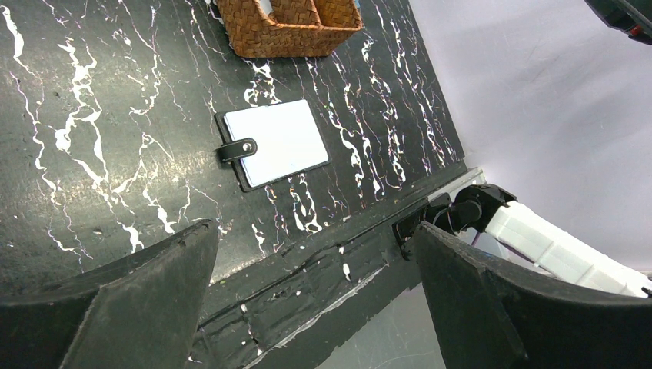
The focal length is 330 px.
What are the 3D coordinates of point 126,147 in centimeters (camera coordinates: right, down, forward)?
(-19.8, -4.1, 33.8)

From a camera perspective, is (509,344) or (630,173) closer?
(509,344)

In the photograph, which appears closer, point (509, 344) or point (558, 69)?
point (509, 344)

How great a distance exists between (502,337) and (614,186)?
0.781m

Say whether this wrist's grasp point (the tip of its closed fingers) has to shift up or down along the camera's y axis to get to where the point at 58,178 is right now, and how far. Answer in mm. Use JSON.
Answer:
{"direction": "up", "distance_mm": 26}

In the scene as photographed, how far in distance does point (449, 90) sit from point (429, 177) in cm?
26.3

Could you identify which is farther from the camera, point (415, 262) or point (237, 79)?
point (415, 262)

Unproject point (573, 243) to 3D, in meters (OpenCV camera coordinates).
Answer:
(0.352, 0.077, 0.455)

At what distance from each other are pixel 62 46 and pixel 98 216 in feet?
0.560

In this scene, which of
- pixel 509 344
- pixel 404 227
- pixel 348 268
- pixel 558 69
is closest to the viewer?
pixel 509 344

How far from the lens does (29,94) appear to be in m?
0.297

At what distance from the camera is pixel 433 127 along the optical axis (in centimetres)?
73.3

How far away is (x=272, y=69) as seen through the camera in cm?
48.1

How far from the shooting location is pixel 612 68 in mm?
599

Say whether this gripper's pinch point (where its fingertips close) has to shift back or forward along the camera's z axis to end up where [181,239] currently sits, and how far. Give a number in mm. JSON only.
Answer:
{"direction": "back", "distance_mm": 37}

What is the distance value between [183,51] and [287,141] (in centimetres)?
16.8

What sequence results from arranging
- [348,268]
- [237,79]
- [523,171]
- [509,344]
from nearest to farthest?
[509,344]
[237,79]
[348,268]
[523,171]

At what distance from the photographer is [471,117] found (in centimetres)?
78.8

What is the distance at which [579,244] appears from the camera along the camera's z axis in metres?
0.453

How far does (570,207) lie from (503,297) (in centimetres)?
80.1

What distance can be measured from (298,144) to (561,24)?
57.7 cm

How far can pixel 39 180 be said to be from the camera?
0.947 feet

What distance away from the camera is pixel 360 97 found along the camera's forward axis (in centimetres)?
59.4

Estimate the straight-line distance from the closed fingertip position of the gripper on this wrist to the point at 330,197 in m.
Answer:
0.350

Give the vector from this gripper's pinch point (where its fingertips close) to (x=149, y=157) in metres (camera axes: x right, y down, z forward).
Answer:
(-0.178, -0.049, 0.201)

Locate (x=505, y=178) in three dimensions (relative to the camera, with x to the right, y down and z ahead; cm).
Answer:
(44.0, -2.2, 78.3)

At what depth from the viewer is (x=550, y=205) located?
0.734 m
